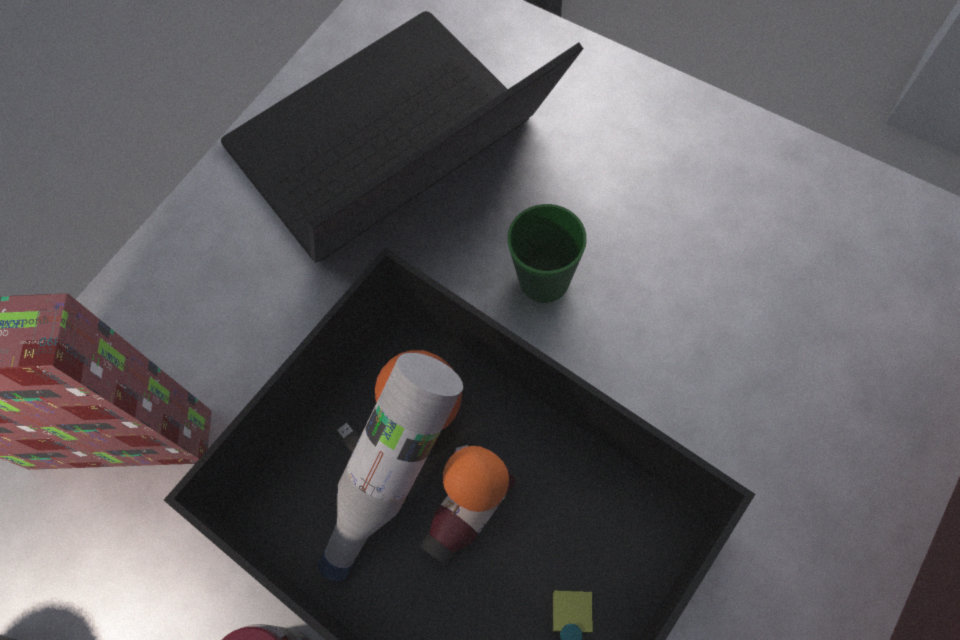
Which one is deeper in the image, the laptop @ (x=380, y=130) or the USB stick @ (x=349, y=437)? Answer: the laptop
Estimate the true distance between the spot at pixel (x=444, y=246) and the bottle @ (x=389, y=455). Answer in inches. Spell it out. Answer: twelve inches
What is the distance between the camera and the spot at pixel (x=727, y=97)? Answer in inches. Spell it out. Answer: thirty-eight inches
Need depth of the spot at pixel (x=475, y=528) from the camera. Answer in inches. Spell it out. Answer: thirty inches
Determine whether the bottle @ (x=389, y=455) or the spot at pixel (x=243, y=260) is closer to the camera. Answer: the bottle @ (x=389, y=455)
